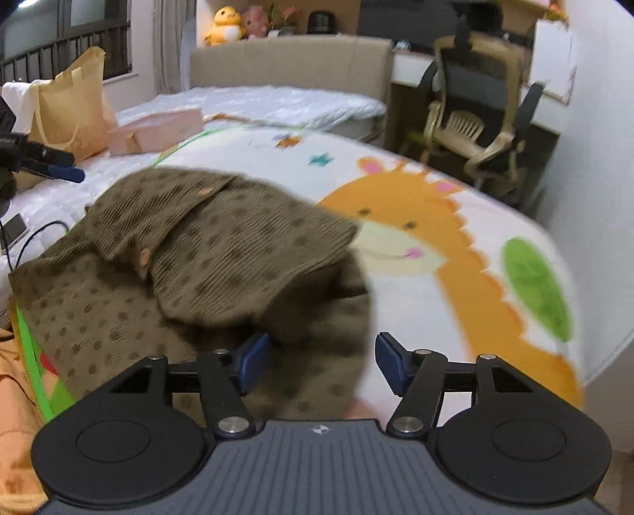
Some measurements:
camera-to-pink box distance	0.549 metres.
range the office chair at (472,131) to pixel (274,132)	0.907 metres.
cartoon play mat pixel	(456,285)
